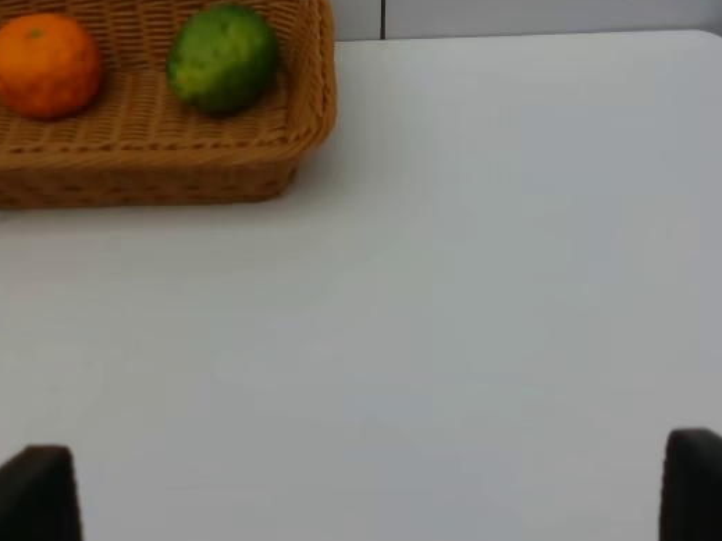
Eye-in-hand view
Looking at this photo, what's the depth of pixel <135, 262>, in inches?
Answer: 20.3
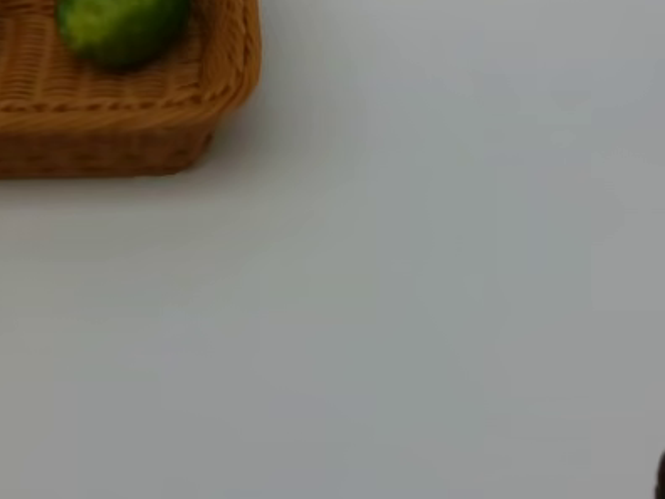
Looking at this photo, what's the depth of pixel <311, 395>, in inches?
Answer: 17.7
